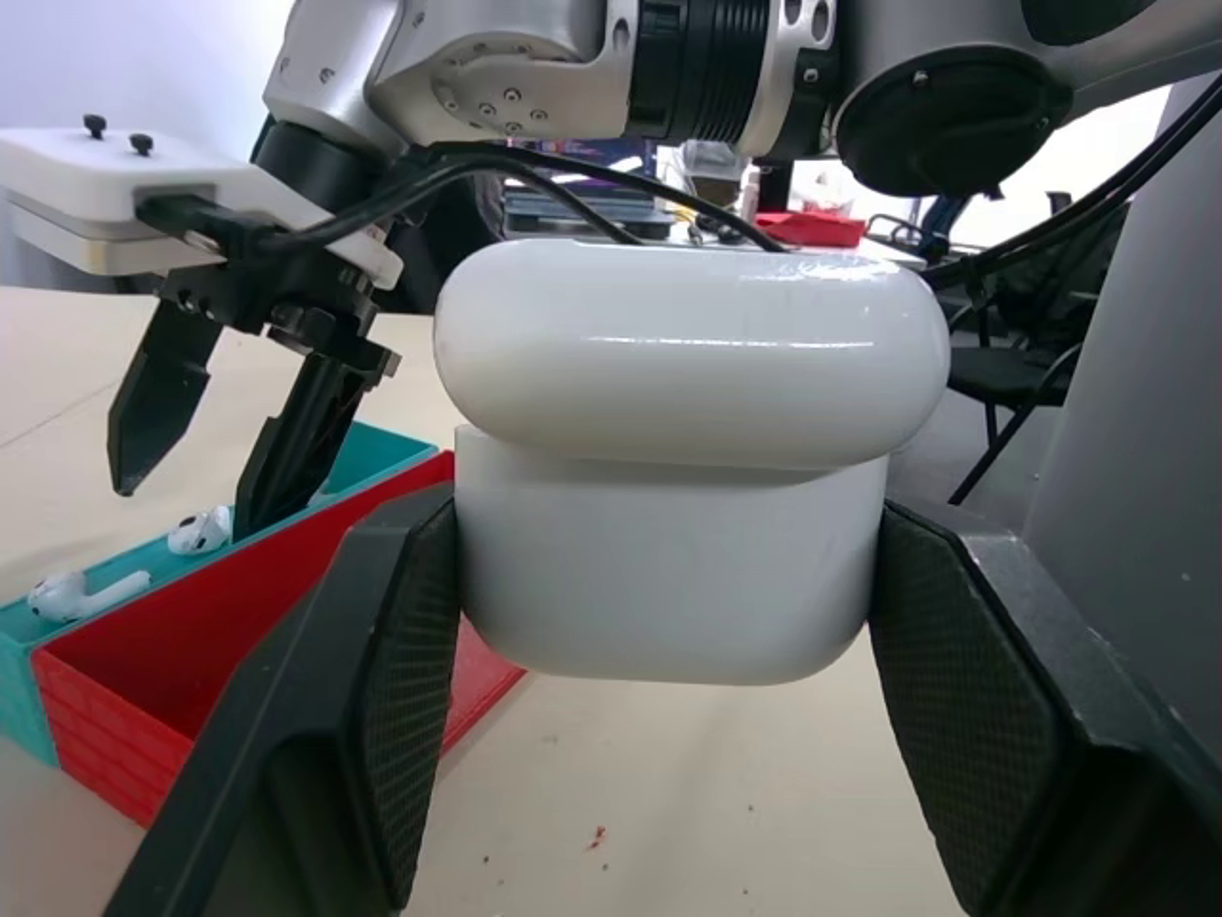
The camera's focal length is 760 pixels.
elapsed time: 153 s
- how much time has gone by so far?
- 153 seconds
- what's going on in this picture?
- a black gripper is holding an open white earbud case above a pale table, while another robot arm reaches into a teal bin beside a red one.
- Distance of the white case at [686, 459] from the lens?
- Looks like 0.078 metres.
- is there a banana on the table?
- no, there's no banana
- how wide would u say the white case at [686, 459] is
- Something like 0.049 metres.
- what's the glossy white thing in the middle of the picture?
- it's an earbud case with its lid flipped open.
